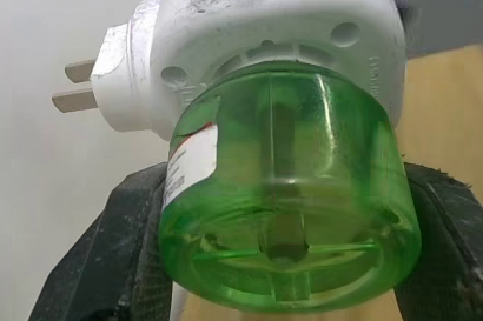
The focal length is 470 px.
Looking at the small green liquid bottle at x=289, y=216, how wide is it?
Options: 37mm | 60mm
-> 37mm
